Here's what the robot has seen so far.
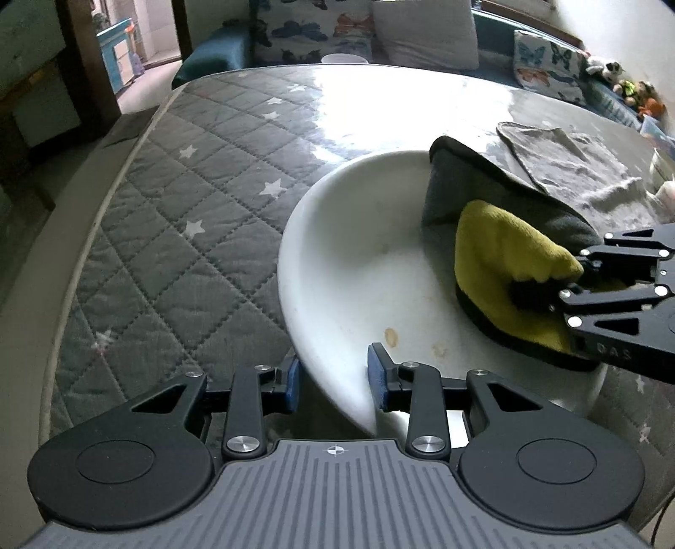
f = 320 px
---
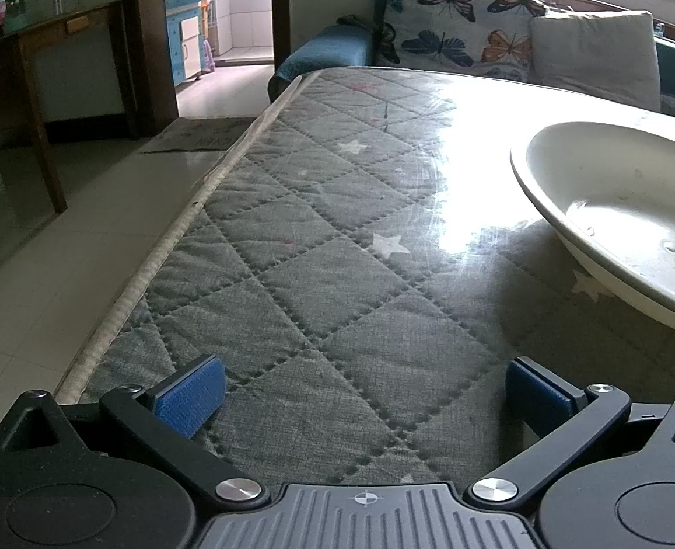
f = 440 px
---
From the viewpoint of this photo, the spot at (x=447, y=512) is 5 cm away.
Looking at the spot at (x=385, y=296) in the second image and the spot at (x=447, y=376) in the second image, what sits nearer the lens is the spot at (x=447, y=376) in the second image.
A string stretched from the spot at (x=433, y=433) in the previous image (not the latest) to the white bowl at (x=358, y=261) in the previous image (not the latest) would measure 13 cm.
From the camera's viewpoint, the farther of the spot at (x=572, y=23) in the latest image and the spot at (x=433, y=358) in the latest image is the spot at (x=572, y=23) in the latest image.
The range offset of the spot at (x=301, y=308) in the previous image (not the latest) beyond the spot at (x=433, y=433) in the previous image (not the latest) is 7 cm.
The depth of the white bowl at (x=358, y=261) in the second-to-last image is 18 cm.
